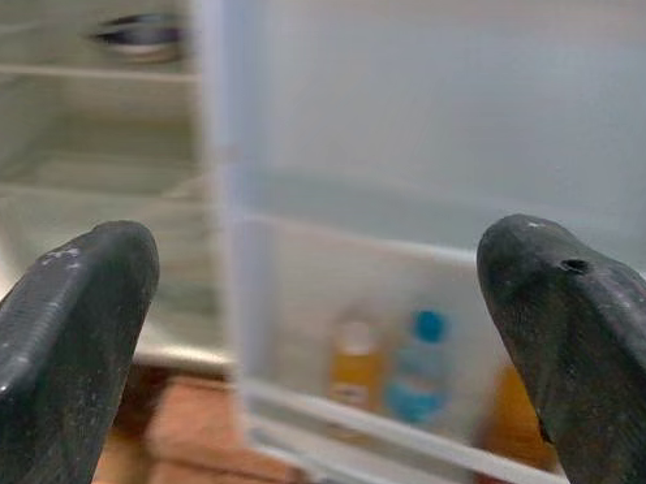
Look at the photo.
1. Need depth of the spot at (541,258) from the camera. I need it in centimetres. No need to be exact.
8
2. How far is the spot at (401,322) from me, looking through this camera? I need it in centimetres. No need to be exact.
54
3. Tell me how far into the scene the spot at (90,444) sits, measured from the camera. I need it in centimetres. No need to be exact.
7
